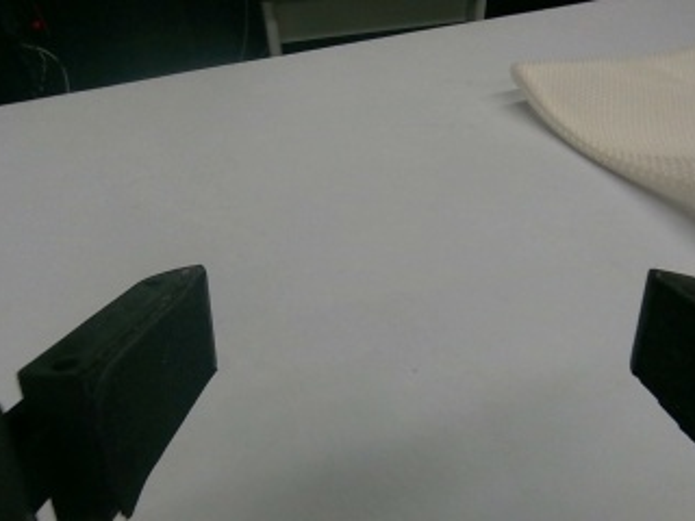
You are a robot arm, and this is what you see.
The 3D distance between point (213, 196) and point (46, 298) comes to 0.09 metres.
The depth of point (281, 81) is 0.36 metres.
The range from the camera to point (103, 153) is 0.30 metres.
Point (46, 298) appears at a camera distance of 0.22 metres.
